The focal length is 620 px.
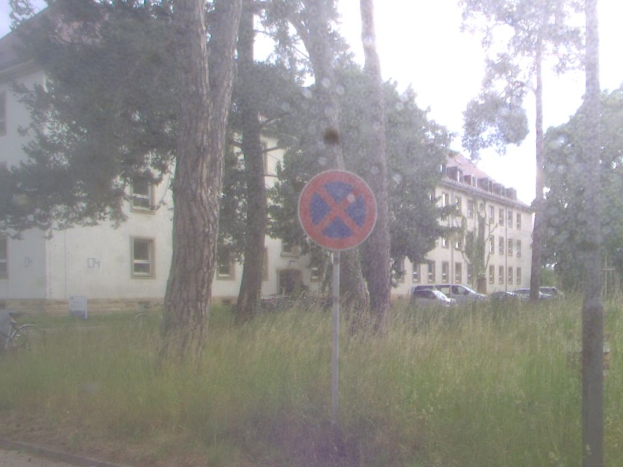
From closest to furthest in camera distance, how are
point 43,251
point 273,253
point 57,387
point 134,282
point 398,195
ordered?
point 57,387, point 398,195, point 43,251, point 134,282, point 273,253

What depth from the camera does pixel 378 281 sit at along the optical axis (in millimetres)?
12836

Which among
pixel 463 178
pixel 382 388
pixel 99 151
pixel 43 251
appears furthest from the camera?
pixel 463 178

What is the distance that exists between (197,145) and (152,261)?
2978 centimetres

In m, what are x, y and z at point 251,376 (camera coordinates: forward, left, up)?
(6.03, 0.57, -1.33)

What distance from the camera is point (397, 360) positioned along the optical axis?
5369 millimetres

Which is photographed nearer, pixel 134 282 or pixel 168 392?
pixel 168 392

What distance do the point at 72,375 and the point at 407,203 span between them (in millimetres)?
24766

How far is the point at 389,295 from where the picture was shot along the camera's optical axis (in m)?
12.8

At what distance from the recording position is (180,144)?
7679 millimetres

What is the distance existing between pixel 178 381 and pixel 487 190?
234 ft

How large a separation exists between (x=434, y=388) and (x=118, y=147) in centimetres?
733

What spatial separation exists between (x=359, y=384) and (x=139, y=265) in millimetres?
34272

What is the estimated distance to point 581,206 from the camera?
4525 cm

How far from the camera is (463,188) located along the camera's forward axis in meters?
65.6

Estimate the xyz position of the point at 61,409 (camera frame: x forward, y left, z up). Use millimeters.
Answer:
(6540, 2481, -1720)

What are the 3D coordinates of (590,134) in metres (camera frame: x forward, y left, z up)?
(3.07, -1.44, 0.50)

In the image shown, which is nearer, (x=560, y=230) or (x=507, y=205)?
(x=560, y=230)

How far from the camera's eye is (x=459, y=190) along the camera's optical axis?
215 feet

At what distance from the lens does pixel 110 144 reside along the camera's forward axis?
10470mm

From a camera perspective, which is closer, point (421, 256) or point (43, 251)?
point (421, 256)

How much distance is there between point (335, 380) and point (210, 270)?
2468mm

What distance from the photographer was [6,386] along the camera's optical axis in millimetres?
7778
